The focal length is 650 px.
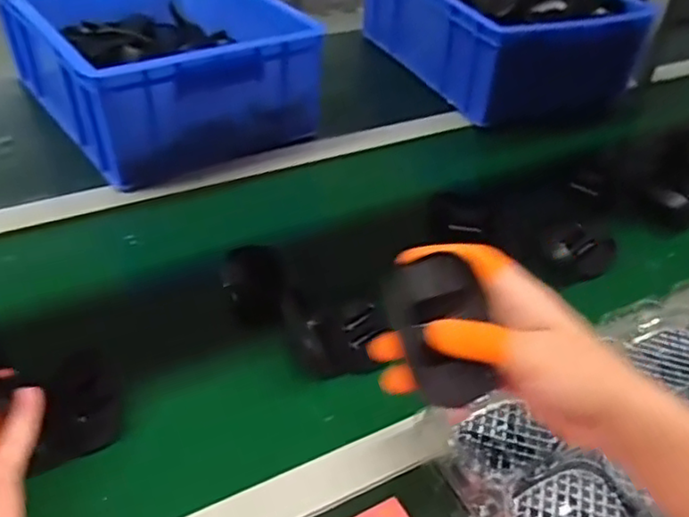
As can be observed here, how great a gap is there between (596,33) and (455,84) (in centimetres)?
21.0

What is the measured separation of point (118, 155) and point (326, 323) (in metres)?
0.320

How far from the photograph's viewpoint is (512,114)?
981mm

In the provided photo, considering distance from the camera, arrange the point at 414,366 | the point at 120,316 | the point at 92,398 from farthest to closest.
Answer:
1. the point at 120,316
2. the point at 92,398
3. the point at 414,366

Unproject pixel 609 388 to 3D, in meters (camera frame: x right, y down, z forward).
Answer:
(0.140, 0.068, 0.333)

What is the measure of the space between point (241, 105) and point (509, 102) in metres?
0.401

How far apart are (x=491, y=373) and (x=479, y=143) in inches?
27.88

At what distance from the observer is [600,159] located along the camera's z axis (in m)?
1.108

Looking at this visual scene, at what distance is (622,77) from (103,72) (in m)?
0.776

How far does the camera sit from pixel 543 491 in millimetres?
457

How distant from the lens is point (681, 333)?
58.9 cm

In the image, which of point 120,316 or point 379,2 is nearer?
point 120,316

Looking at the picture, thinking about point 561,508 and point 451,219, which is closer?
point 561,508

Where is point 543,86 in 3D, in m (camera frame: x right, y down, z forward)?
(0.297, -0.256, 0.975)

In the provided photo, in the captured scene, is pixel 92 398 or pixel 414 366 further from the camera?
pixel 92 398

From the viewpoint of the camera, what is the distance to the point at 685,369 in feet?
1.844

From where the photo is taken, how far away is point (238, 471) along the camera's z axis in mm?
500

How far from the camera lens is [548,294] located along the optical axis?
35.6cm

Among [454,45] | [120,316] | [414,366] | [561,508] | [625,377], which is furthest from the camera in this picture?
[454,45]

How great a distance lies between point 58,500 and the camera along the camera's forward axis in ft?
1.514

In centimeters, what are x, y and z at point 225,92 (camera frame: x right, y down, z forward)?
(-13.8, -19.4, 77.8)

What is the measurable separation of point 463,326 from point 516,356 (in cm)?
3.3

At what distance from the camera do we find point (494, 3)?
3.014 ft
